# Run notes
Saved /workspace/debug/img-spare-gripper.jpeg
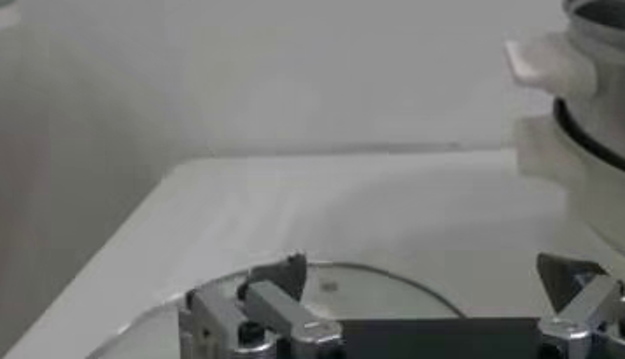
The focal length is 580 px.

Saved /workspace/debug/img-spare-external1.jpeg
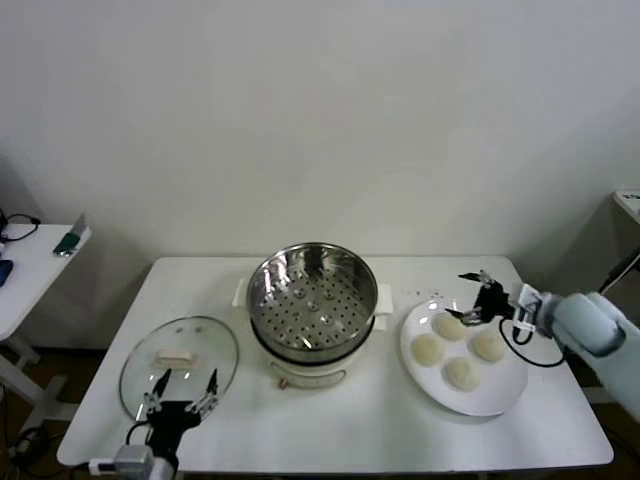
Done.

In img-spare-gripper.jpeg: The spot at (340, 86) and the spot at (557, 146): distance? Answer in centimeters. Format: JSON {"estimate_cm": 37.2}
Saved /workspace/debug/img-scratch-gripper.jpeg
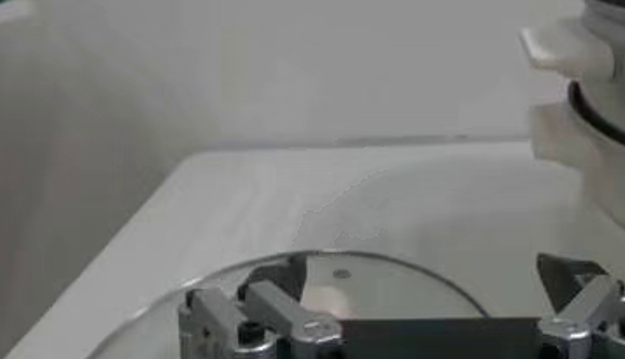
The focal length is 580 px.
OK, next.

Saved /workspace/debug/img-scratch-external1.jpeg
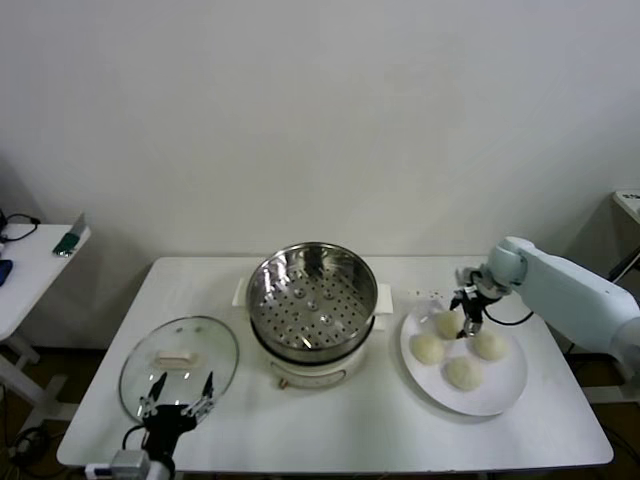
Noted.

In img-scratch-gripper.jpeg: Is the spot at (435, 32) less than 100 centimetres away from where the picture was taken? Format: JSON {"estimate": true}
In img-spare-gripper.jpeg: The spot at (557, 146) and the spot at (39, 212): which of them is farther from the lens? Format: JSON {"estimate": "spot at (39, 212)"}
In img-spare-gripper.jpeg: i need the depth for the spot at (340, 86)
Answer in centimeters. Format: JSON {"estimate_cm": 67.8}
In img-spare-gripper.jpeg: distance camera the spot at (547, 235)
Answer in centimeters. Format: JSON {"estimate_cm": 50.1}
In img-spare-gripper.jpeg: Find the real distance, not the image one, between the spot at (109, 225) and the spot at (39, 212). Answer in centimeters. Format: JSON {"estimate_cm": 9.5}
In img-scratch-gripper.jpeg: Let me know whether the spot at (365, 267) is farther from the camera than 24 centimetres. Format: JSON {"estimate": true}
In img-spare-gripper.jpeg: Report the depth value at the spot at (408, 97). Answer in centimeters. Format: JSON {"estimate_cm": 67.0}
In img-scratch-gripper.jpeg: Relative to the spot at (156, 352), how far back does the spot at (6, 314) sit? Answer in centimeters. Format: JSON {"estimate_cm": 51.1}
